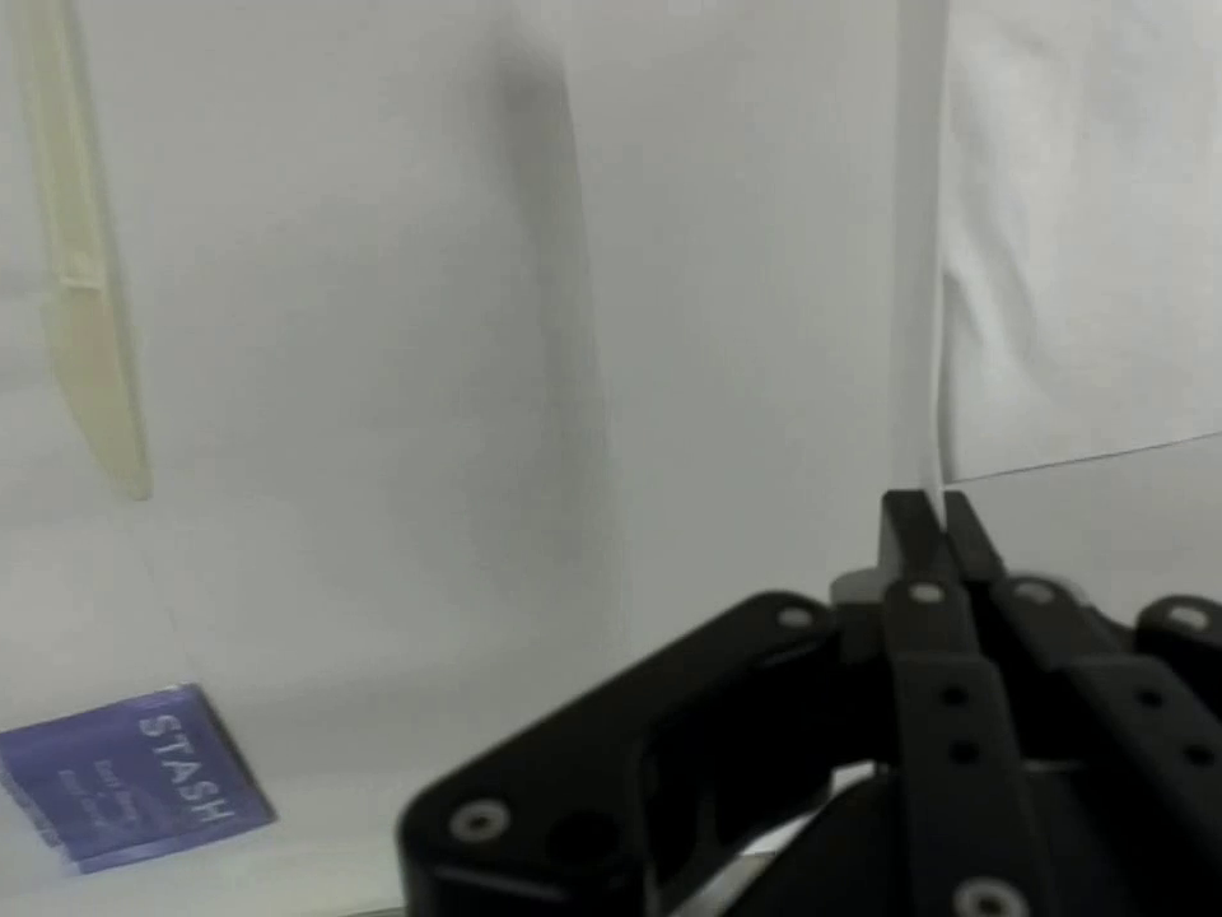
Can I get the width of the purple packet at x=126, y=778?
0.082 metres

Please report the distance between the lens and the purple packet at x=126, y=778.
0.336 metres

